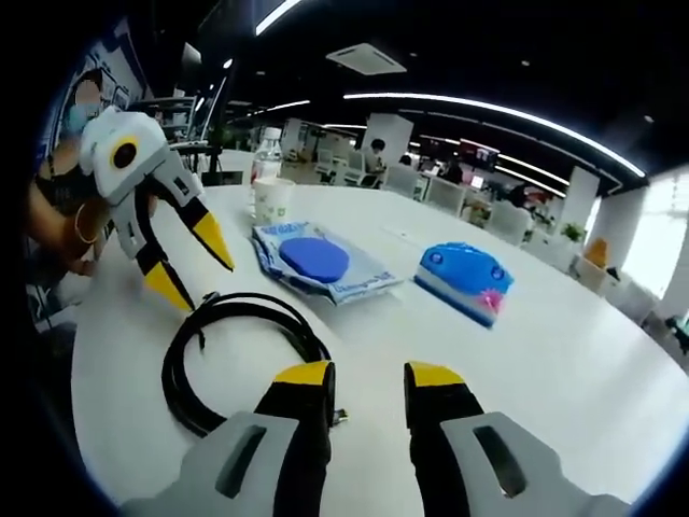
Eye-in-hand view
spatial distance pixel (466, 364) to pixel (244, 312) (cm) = 21.9
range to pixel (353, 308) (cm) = 24.3
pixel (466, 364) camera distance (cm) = 19.7
